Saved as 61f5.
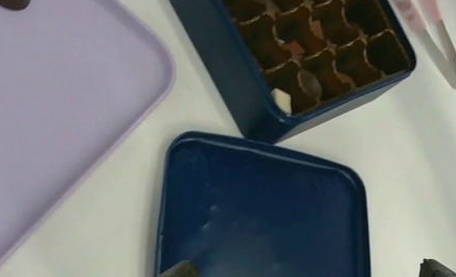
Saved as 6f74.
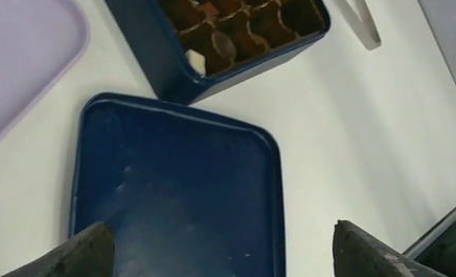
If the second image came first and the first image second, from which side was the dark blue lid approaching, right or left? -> left
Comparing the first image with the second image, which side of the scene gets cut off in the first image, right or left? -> right
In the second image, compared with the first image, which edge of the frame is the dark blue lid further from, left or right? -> right
